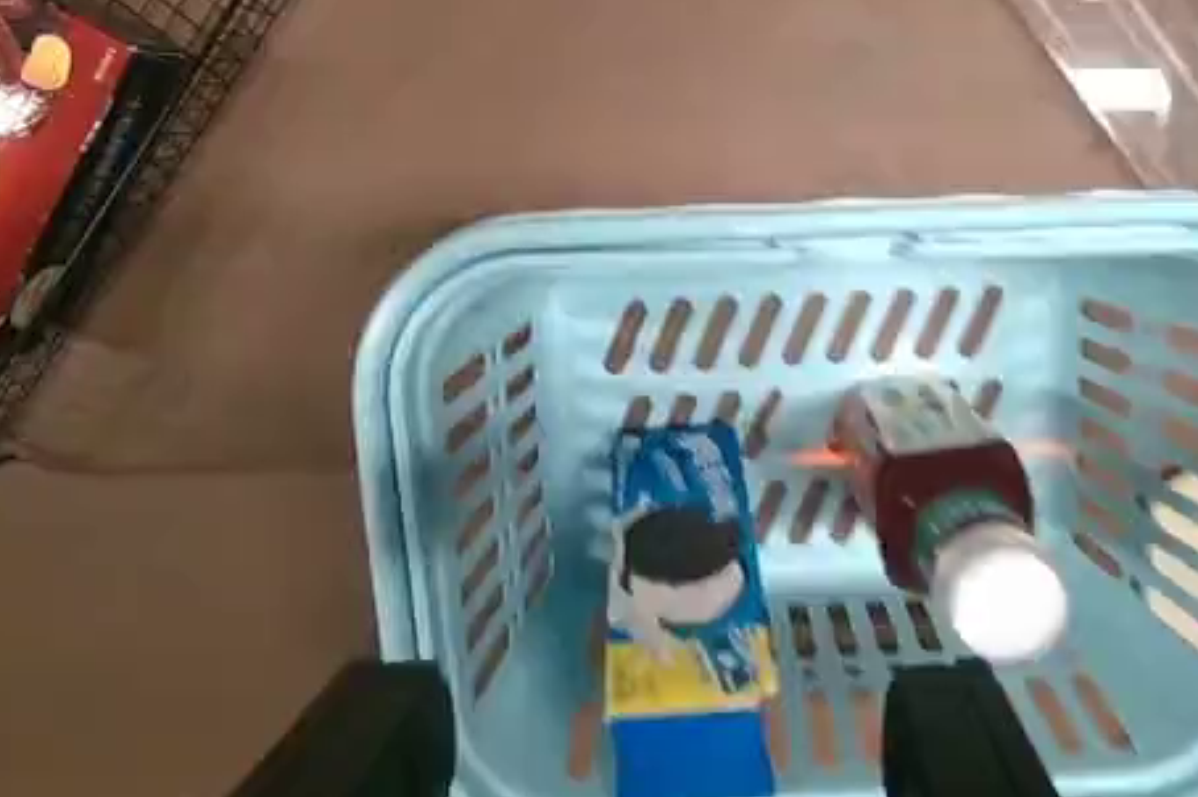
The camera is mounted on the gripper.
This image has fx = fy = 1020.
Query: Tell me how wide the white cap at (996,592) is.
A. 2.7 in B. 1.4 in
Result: B
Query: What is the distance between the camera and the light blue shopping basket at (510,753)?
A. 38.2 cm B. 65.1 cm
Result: A
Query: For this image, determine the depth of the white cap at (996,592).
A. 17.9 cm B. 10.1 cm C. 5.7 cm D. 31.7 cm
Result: D
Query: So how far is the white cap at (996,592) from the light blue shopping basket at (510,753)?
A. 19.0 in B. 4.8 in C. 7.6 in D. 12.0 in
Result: C
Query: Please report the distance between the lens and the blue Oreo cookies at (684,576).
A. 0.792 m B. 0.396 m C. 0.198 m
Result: B
